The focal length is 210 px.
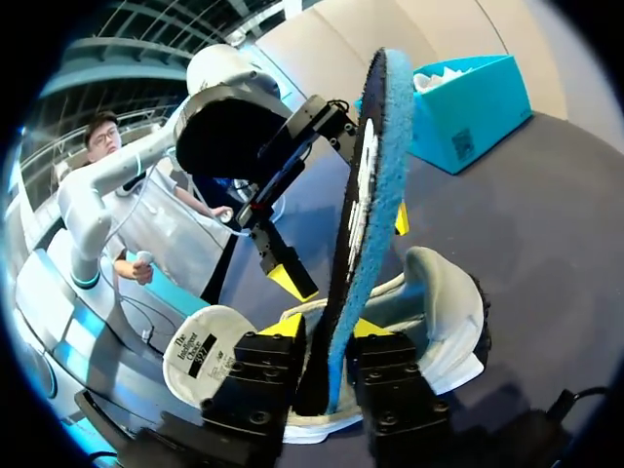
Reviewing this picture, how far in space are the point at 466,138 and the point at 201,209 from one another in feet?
3.040

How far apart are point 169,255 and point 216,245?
9.13 inches

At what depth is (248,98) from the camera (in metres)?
0.104

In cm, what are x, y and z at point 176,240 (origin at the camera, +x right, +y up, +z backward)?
(-60.5, -0.2, -67.6)

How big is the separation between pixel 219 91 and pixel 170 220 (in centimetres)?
78.7

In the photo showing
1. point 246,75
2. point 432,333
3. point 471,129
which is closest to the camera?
point 432,333

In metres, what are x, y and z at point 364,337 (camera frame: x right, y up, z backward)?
(0.017, -0.044, -0.084)

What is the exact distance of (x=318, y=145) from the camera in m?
1.808

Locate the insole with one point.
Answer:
(366,186)

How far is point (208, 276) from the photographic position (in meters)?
0.787

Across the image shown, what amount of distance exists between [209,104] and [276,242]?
11.8 cm

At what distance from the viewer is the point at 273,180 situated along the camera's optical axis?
16.2cm

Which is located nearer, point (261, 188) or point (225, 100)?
point (225, 100)

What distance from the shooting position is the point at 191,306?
77.11 inches

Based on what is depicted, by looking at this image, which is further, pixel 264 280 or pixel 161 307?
pixel 161 307

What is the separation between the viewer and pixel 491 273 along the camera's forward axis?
15.6 centimetres

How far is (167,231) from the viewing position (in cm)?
64.0

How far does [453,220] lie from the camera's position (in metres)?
0.229
